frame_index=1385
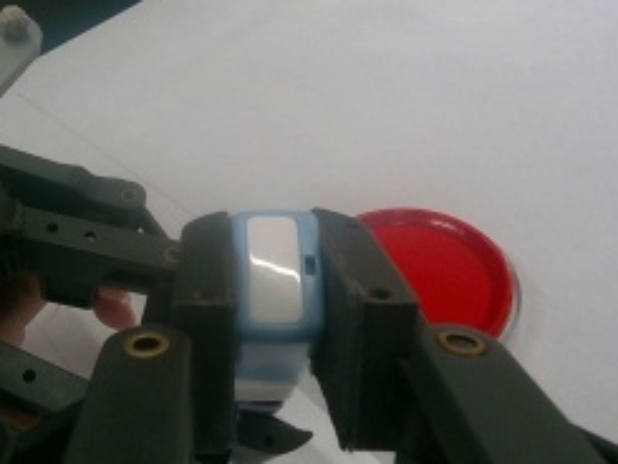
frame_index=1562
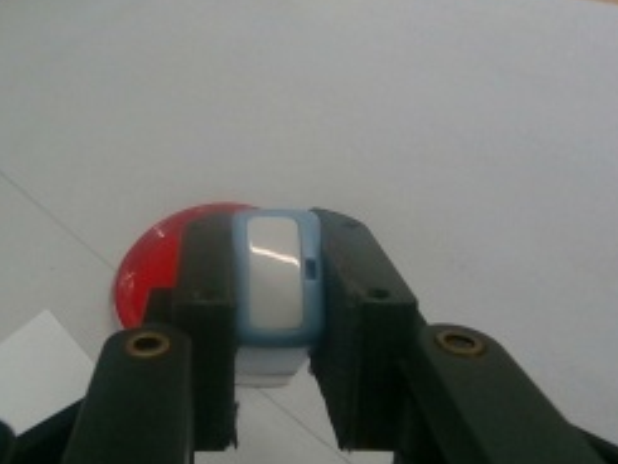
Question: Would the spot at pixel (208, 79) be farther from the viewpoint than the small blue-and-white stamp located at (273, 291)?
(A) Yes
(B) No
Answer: A

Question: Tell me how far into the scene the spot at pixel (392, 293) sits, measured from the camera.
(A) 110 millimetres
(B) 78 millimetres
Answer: B

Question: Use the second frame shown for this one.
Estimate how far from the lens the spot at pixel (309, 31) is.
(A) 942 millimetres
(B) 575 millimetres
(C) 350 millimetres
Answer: C

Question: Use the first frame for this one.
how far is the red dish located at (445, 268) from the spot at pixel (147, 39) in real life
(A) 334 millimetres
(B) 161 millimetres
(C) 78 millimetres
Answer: A

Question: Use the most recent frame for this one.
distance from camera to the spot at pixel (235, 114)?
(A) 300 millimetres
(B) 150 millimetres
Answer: A

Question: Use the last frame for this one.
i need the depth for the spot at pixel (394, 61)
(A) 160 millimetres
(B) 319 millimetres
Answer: B

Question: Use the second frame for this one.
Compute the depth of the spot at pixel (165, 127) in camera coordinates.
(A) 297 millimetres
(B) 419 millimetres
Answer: A

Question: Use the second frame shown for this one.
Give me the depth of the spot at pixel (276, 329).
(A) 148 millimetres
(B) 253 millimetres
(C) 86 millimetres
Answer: C

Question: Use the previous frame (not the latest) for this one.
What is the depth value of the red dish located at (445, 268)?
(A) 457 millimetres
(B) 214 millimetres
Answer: B

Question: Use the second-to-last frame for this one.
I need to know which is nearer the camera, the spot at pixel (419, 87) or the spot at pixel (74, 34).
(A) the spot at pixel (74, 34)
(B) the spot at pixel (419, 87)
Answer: B

